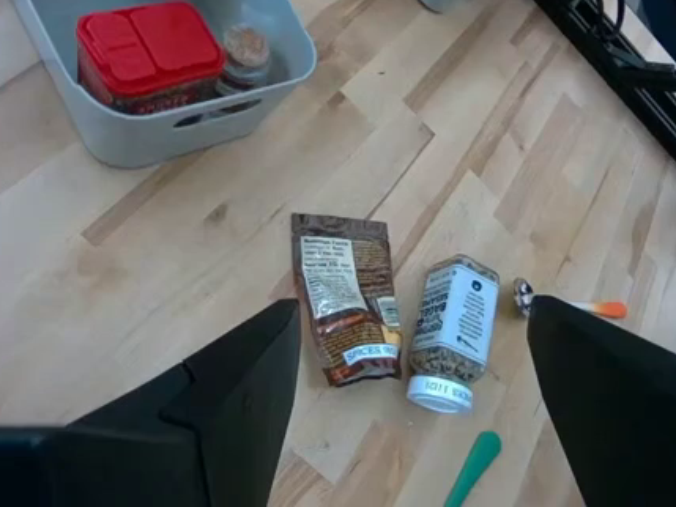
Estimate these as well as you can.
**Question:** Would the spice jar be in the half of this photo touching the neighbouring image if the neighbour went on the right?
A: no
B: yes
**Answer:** B

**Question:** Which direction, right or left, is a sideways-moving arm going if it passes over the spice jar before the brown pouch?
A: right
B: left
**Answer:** B

